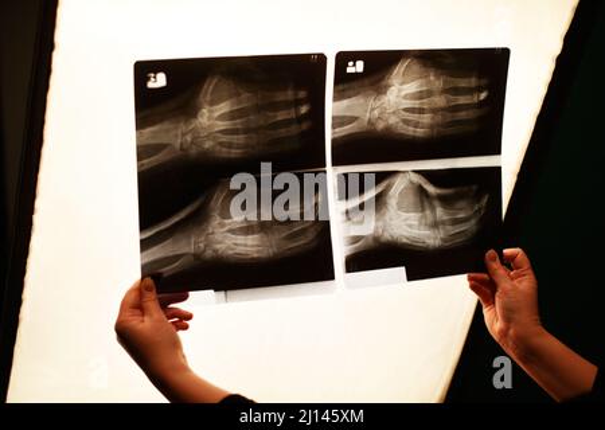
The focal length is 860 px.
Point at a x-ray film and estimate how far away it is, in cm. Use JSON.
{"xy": [218, 151], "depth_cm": 110.2}
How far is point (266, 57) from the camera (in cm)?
109.9
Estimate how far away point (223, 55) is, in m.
1.102
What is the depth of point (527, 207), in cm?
126.2
